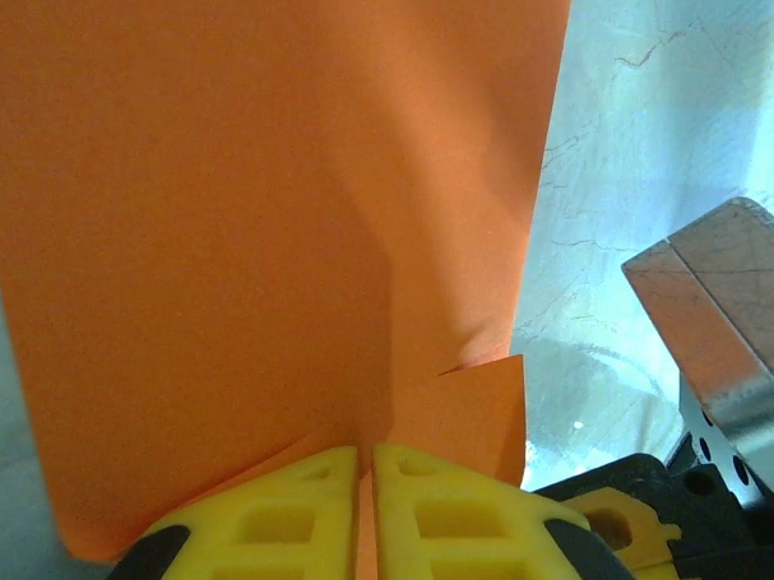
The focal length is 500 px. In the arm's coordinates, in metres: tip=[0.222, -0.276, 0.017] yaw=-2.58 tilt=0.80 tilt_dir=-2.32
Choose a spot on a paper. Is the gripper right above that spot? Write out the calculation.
Paper: at (264, 228)
Spot straight below the gripper: (353, 464)
Error right in the picture: about -0.018 m
Error up in the picture: about 0.047 m
Picture right, in the arm's axes = (cos(yaw), sin(yaw)) = (cos(-2.58), sin(-2.58)) = (-0.846, -0.533)
Picture up, in the arm's axes = (-sin(yaw), cos(yaw)) = (0.533, -0.846)
Move = error right * picture right + error up * picture up = -0.018 * (-0.846, -0.533) + 0.047 * (0.533, -0.846) = (0.040, -0.030) m
Target = tip + move = (0.222, -0.276) + (0.040, -0.030) = (0.262, -0.306) m
Length of the move = sqrt(0.040^2 + (-0.030)^2) = 0.050 m
Lined up (within 0.02 m)? 0.050 >= 0.02, so no
